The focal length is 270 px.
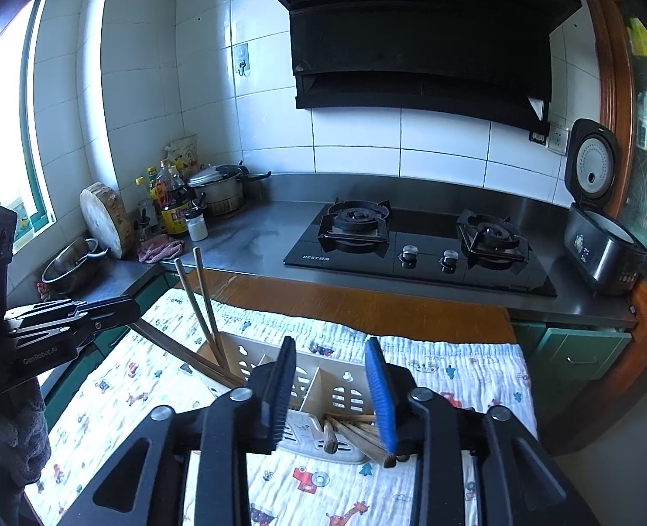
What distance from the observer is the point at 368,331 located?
46.8 cm

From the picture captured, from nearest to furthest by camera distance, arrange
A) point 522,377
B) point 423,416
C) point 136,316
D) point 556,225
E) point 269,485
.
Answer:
1. point 423,416
2. point 136,316
3. point 269,485
4. point 522,377
5. point 556,225

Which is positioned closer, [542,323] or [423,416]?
[423,416]

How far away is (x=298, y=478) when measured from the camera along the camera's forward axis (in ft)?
0.82

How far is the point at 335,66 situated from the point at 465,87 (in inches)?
16.99

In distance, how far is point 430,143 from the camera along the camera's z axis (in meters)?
0.84

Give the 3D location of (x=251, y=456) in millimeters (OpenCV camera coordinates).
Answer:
(-96, 251, 275)

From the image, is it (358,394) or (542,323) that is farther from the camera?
(542,323)

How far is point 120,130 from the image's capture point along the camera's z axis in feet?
2.40

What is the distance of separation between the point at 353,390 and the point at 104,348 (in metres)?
0.74

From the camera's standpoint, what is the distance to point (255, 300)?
563 millimetres

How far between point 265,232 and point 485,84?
91.2 cm

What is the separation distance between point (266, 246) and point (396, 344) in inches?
19.63

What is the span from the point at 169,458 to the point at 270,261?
67.4 centimetres

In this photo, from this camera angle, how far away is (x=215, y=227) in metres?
0.94

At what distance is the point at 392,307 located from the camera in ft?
1.70

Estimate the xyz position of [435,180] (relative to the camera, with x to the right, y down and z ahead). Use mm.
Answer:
(410, -306, 898)

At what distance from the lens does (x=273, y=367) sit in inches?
3.85

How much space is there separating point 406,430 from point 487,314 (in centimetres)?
51.9

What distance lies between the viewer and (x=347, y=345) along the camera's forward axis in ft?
1.43

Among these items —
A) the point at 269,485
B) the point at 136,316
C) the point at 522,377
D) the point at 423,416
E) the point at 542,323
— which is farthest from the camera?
the point at 542,323

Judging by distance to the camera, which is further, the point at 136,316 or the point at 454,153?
the point at 454,153

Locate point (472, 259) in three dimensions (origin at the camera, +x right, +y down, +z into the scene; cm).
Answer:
(41.9, -1.6, 67.5)
